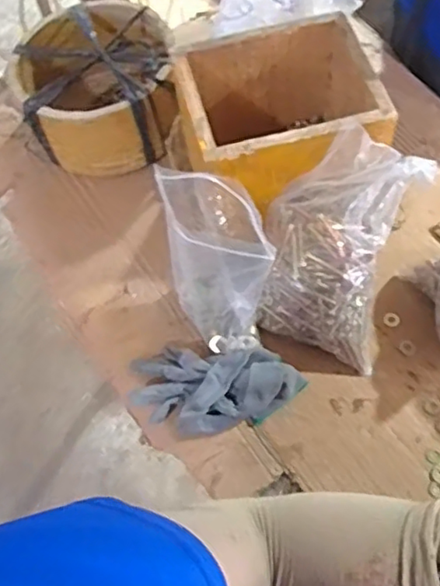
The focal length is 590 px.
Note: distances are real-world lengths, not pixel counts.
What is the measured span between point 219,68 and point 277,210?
19.5 cm

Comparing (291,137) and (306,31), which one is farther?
(306,31)

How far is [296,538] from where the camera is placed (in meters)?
0.320

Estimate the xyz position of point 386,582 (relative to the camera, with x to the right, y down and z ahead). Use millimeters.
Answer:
(90, 156, 304)

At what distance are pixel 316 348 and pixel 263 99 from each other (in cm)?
33.7

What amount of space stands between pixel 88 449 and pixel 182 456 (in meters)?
0.950

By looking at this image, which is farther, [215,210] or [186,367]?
[186,367]

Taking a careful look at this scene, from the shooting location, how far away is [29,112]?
795 mm

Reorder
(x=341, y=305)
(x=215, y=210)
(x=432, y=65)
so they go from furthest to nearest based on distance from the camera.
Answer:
1. (x=432, y=65)
2. (x=341, y=305)
3. (x=215, y=210)

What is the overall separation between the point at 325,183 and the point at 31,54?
479 millimetres

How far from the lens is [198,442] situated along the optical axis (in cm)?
64.1

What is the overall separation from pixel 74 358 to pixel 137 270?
896 millimetres

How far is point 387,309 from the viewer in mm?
716

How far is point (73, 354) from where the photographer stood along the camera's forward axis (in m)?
1.610

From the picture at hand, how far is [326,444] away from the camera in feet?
2.089

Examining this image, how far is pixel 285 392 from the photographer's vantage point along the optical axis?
64.1 cm

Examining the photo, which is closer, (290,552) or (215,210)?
(290,552)

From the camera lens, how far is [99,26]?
889mm

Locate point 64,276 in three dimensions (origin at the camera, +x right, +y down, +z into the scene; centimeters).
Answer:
(-20.2, -2.0, 78.5)

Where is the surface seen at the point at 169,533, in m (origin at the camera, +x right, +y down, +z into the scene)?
(-0.024, 0.116, 0.278)

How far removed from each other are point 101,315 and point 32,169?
274mm

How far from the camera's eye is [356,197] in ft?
2.143

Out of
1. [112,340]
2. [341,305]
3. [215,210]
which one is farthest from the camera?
[112,340]
